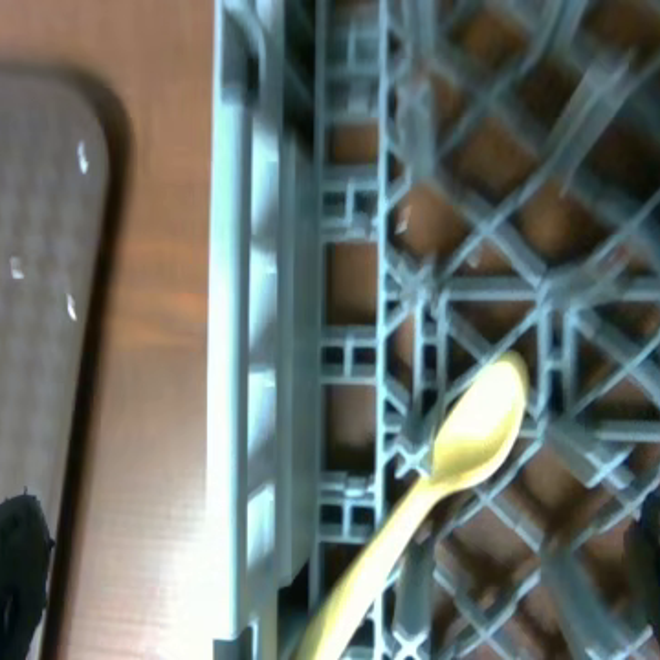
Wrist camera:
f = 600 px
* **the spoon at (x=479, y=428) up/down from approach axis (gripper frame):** Down: 5.4 centimetres.
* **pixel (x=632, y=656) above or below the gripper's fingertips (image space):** Below.
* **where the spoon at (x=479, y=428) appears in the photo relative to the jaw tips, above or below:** Above.
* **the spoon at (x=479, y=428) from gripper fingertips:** 13.7 centimetres.
